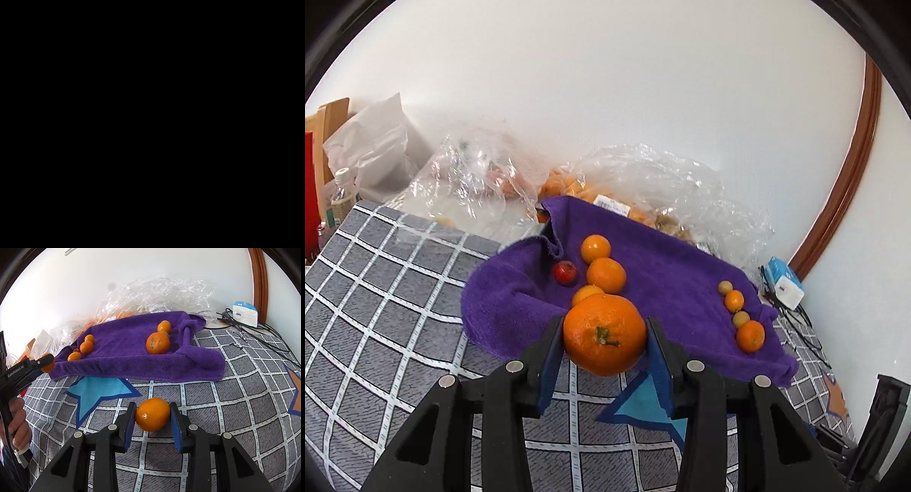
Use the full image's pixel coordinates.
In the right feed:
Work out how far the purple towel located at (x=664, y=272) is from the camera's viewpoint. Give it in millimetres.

316 millimeters

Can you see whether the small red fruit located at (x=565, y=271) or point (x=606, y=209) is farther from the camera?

point (x=606, y=209)

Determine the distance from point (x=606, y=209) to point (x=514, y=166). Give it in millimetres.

144 millimeters

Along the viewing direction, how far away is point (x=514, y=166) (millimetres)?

284 millimeters

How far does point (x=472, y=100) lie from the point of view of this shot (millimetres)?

325 millimeters

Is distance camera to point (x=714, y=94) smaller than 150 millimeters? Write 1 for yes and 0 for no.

0

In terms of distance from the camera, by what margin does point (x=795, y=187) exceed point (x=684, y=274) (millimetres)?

107 millimeters

